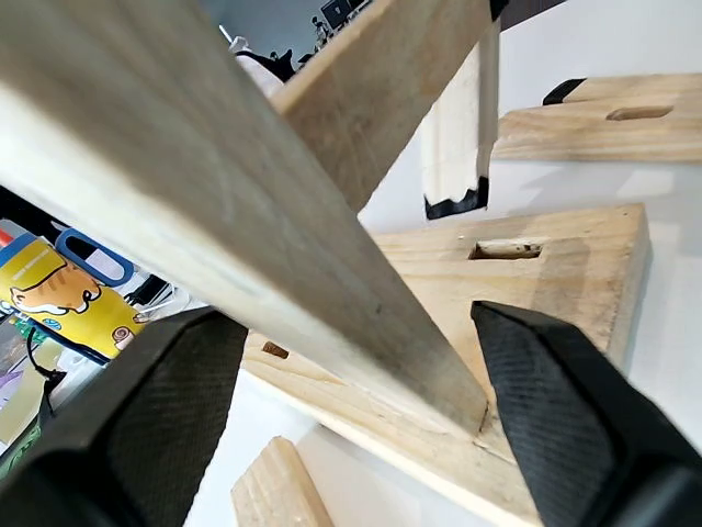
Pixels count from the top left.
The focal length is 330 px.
range to the surface at (614, 129) - 7.3 in
range to the surface at (359, 329) - 2.7 in
range to the surface at (496, 473) - 4.1 in
range to the surface at (648, 326) - 5.2 in
range to the surface at (679, 109) - 6.6 in
range to the surface at (276, 374) - 8.0 in
the surface at (429, 471) z distance from camera - 4.6 in
